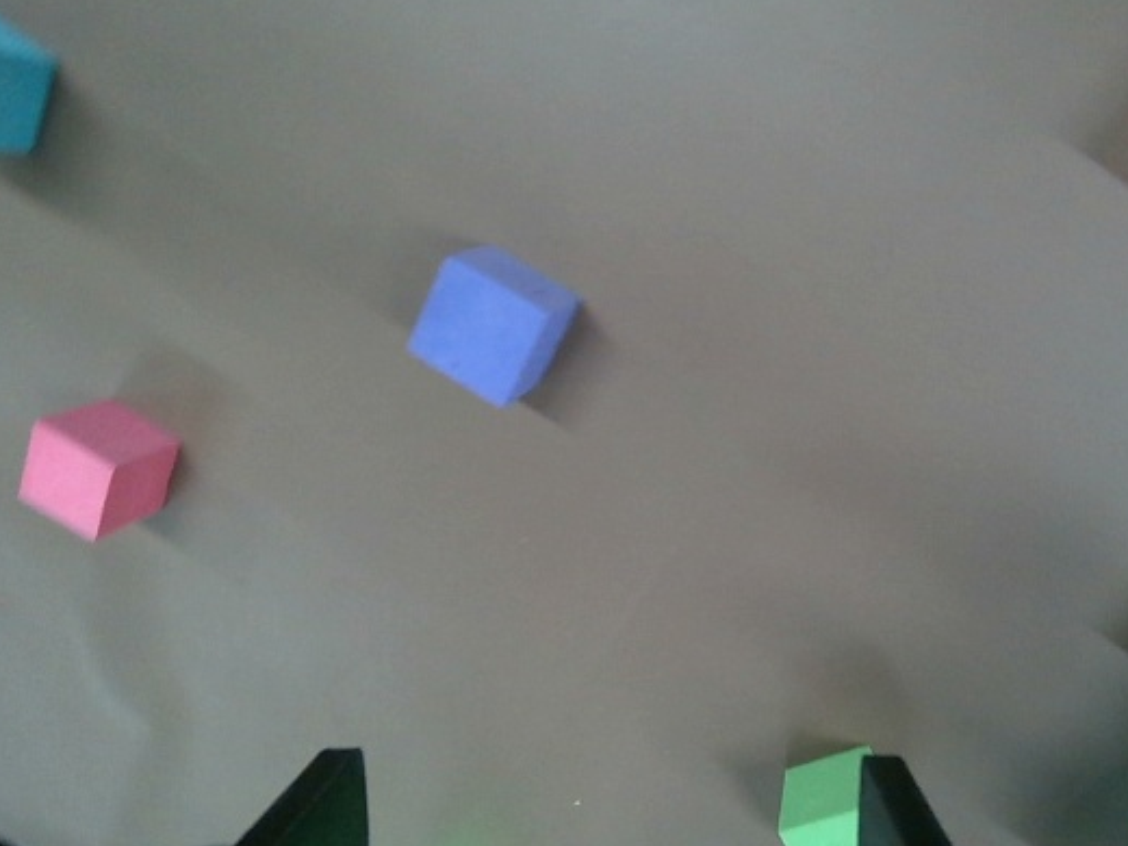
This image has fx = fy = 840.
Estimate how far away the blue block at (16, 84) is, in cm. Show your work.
Actual size ~ 7.2 cm
Opposite edges: (16, 29), (16, 152)
Size in the image = 152 - 29 = 123 px
Distance from the camera = focal length * actual size / size in the image = 840 * 7.2 / 123 = 49.2 cm
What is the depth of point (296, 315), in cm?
53.2
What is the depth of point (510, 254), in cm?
49.2
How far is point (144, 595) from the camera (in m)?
0.630
